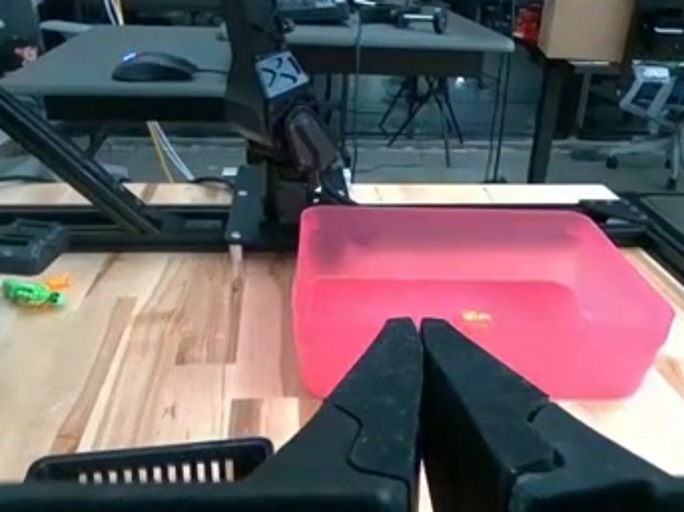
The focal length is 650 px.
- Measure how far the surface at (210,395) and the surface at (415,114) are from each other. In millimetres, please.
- About 3259mm.
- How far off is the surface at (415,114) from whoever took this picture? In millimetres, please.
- About 3542mm.
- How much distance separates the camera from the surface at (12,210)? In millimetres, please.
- About 651mm.
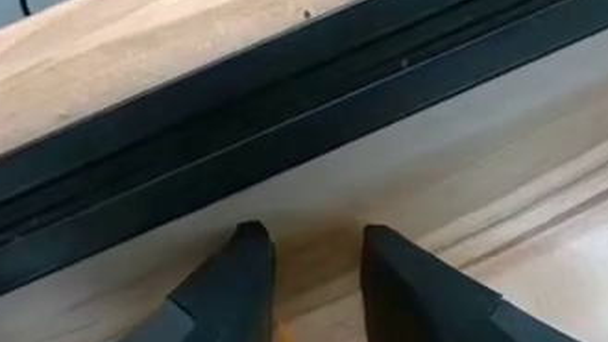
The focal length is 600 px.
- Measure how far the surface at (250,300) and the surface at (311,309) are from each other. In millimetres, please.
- About 32mm.
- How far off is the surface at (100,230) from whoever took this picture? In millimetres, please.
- About 101mm.
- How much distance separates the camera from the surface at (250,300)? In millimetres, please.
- About 75mm.
